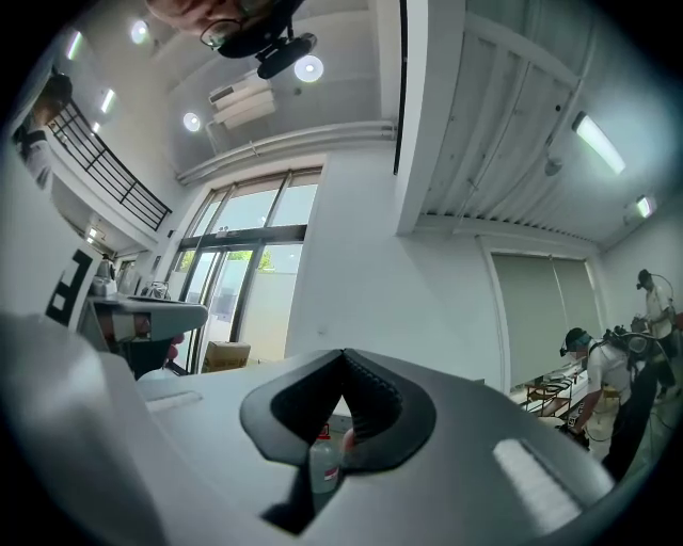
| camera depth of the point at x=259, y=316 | 7 feet |
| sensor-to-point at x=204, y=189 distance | 11 feet |
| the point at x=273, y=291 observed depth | 7 feet |
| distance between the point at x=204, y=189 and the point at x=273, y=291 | 14 feet |
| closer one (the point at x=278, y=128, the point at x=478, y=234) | the point at x=478, y=234 |
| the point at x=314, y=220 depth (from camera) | 7 feet |
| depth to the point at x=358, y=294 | 5 feet |
